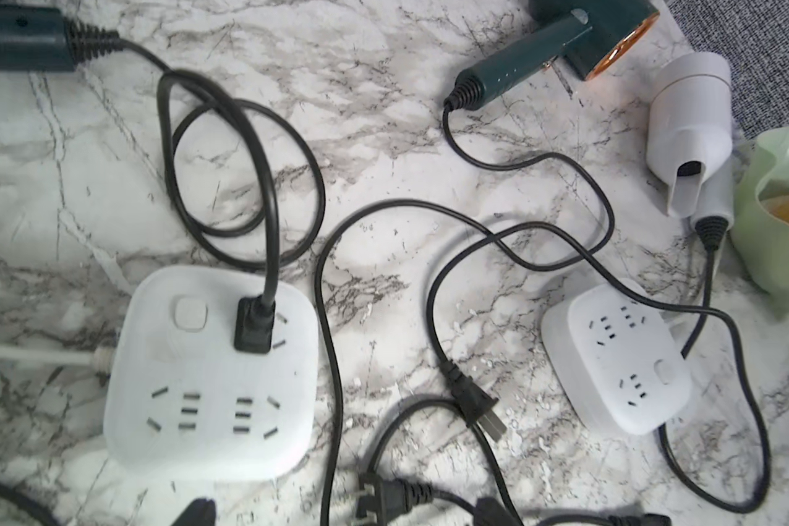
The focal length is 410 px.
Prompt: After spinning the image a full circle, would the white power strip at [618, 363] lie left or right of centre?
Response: right

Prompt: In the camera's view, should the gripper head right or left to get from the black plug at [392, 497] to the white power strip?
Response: right

